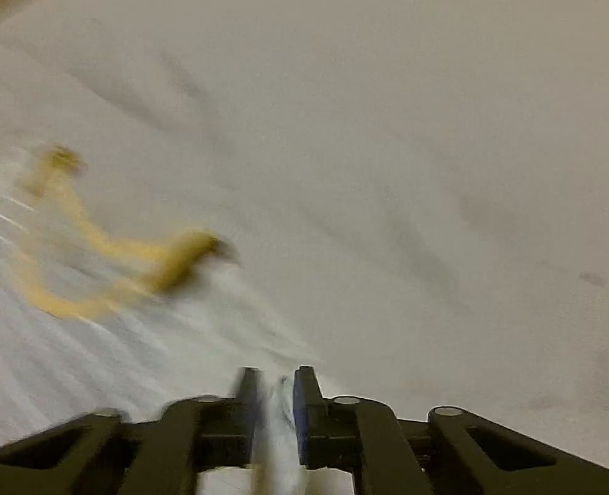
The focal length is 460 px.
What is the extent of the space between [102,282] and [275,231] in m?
0.119

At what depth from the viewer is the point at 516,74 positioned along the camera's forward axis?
34.7 cm

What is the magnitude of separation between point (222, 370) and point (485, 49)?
0.352m

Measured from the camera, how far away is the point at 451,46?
38.0cm

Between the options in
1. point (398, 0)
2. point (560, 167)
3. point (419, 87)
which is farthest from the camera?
point (398, 0)

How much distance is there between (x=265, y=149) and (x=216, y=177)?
0.042 m

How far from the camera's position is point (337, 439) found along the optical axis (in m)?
0.089

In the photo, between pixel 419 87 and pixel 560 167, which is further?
pixel 419 87

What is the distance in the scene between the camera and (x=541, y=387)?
7.79 inches

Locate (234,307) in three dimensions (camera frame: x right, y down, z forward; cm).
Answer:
(-3.8, 3.3, 25.0)

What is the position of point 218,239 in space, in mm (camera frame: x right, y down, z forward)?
(-54, -6, 288)

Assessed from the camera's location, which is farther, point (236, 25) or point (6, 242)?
point (236, 25)

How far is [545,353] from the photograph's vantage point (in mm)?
210

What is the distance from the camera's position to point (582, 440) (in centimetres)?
16.8

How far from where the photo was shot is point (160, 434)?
0.255 feet

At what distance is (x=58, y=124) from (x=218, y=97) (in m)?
0.181

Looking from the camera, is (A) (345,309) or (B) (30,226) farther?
(B) (30,226)

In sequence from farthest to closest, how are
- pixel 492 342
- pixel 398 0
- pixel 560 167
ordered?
pixel 398 0 → pixel 560 167 → pixel 492 342

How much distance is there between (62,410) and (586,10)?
2.055 ft

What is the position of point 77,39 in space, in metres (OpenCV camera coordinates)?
(-0.298, -0.285, 0.517)

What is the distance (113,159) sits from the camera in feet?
1.213

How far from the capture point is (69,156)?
1.242 feet

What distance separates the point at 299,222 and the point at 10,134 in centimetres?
36.8
